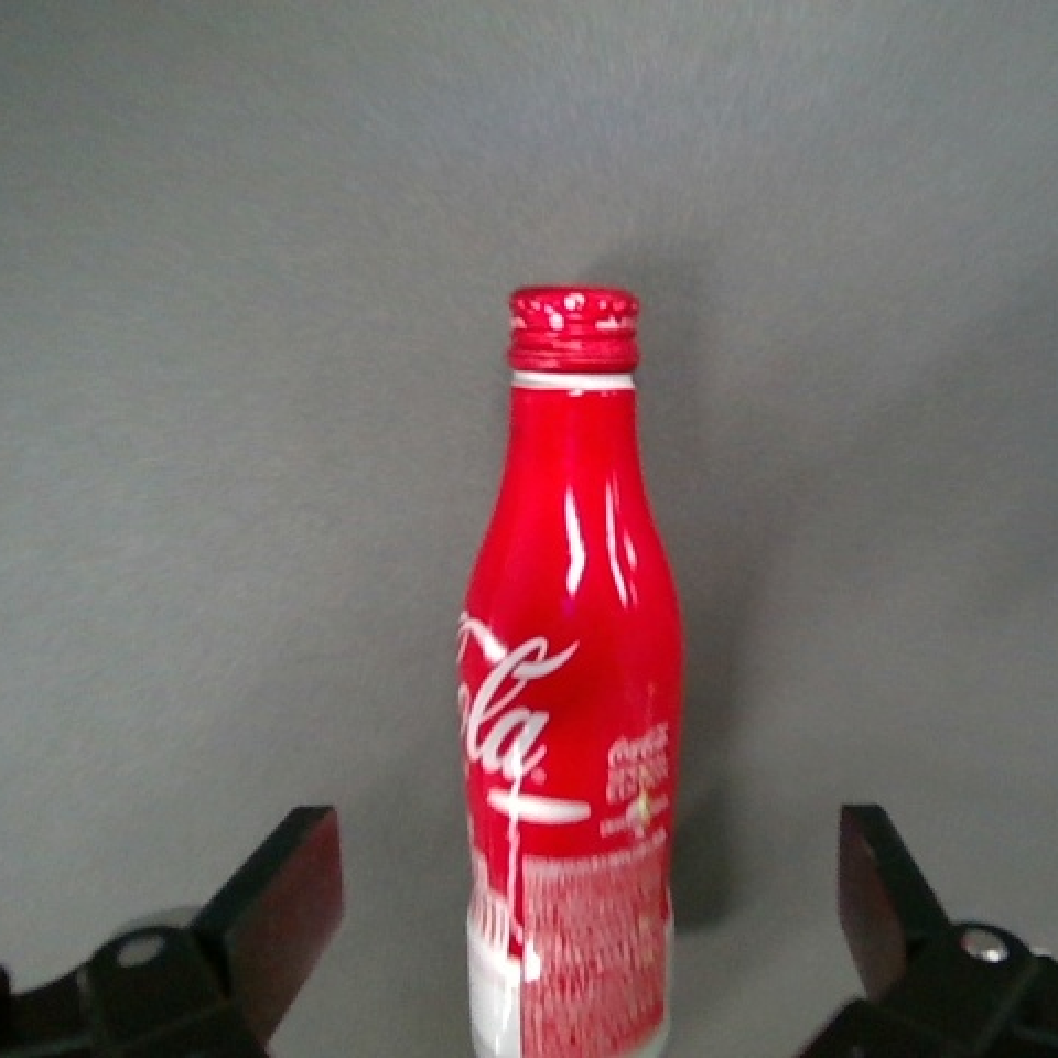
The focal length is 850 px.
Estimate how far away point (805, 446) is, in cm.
21.9
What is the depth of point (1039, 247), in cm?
21.2
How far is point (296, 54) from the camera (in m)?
0.194
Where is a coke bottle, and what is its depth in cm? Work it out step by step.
Location: (571, 627)
Endpoints: (459, 672), (679, 672)
Apparent size = 679 - 459 = 220 px
Actual size ≈ 4.5 cm
Distance from the camera = focal length × actual size / apparent size = 850 × 4.5 / 220 = 17.4 cm
